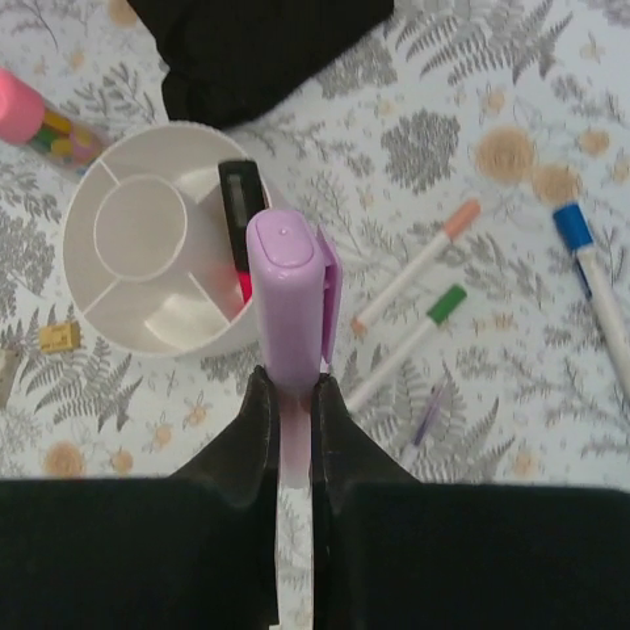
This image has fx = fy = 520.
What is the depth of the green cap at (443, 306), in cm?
35.5
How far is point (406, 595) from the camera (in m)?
0.029
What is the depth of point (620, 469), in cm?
32.8
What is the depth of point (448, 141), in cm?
37.5
